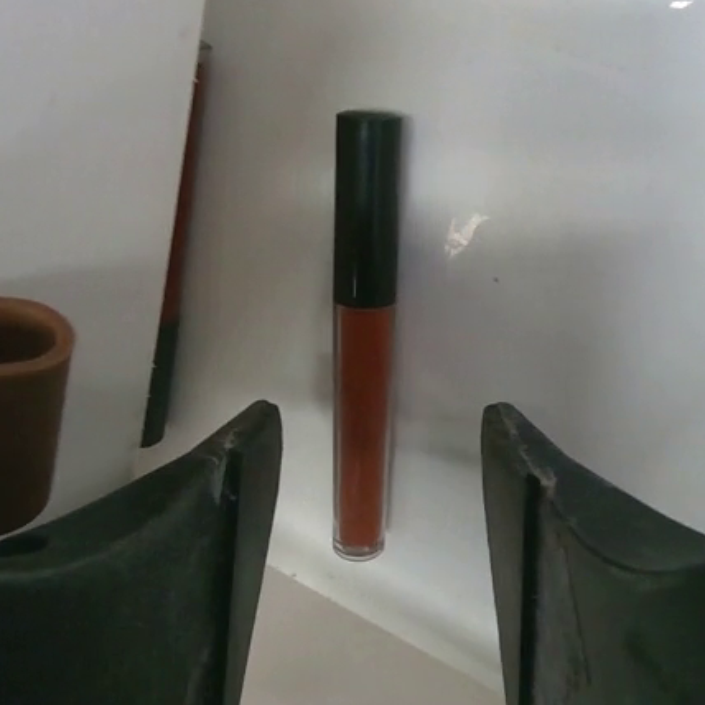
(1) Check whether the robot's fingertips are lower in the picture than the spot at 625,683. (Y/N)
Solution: N
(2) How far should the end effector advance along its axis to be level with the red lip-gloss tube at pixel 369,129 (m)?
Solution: roughly 0.042 m
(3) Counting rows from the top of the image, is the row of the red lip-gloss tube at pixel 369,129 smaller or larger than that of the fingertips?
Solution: smaller
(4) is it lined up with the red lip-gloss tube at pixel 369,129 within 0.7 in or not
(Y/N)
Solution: N
